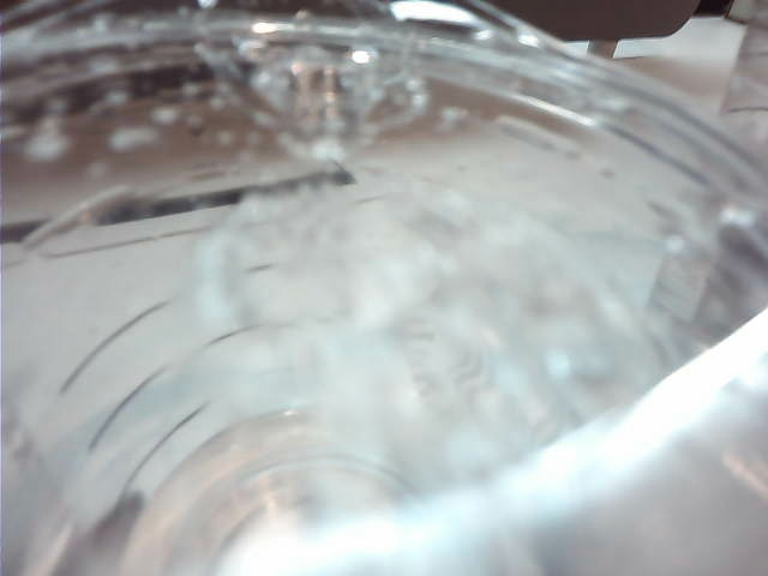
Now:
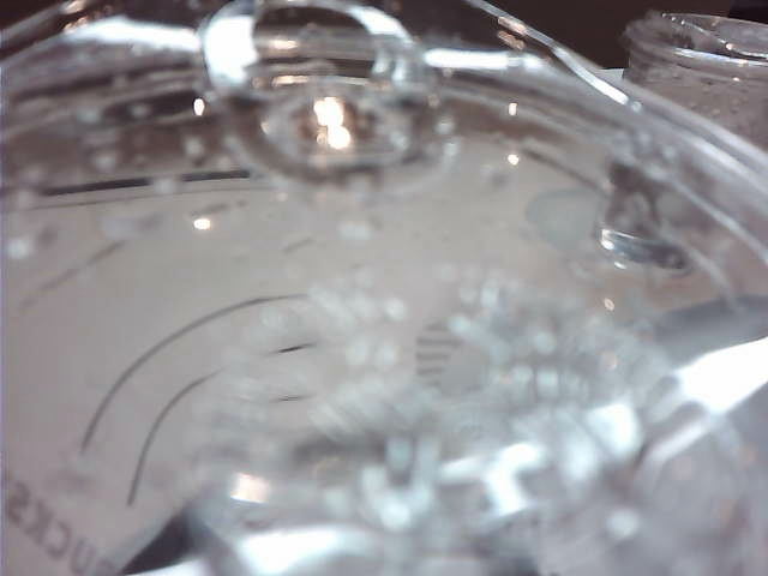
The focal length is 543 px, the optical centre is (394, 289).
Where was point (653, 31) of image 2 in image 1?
out of view
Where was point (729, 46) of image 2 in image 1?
out of view
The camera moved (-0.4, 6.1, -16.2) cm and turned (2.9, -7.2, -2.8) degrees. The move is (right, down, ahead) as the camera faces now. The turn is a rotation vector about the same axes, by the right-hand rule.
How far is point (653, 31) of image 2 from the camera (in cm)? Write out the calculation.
Match in image 1: out of view, so can't triangulate
Depth by eye ≈ 27.3 cm
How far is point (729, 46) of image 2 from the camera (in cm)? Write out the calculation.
Match in image 1: out of view, so can't triangulate
Depth by eye ≈ 26.0 cm
